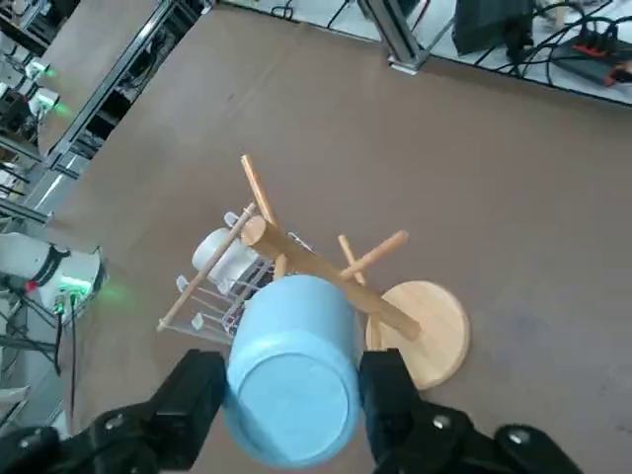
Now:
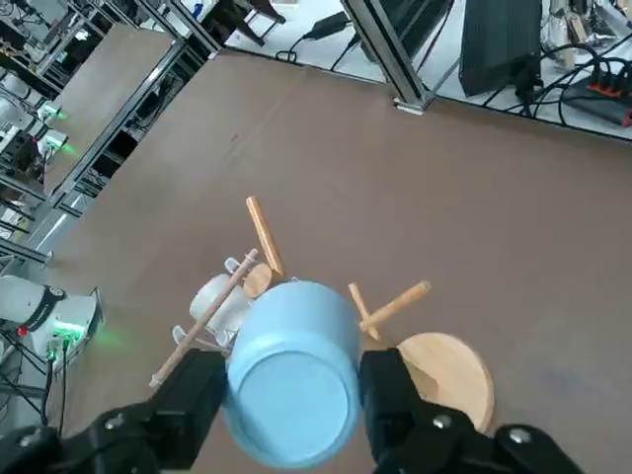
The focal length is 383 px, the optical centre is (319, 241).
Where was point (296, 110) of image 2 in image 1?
[292, 68]
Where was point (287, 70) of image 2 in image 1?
[283, 27]
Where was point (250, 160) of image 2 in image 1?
[246, 120]
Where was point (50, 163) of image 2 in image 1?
[43, 123]
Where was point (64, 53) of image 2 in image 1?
[48, 5]
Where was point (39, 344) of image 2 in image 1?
[47, 298]
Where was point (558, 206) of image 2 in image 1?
[538, 164]
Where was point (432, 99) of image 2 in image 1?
[425, 58]
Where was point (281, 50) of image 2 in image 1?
[277, 6]
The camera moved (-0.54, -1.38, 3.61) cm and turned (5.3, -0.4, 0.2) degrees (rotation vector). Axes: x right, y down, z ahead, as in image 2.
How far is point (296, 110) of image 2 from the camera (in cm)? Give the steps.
Match in image 1: (292, 68)
Lens distortion: small
Corrected for the turn = (292, 68) rotated by (-5.3, 0.4, -0.2) degrees = (295, 109)
Shift in x = 295 − 296 = -1 px, too small to triangulate
Depth ≈ 101.8 cm
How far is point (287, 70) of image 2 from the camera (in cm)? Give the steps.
Match in image 1: (283, 27)
Lens distortion: small
Corrected for the turn = (283, 27) rotated by (-5.3, 0.4, -0.2) degrees = (287, 72)
Shift in y = 72 − 70 = 2 px, too small to triangulate
Depth ≈ 115.9 cm
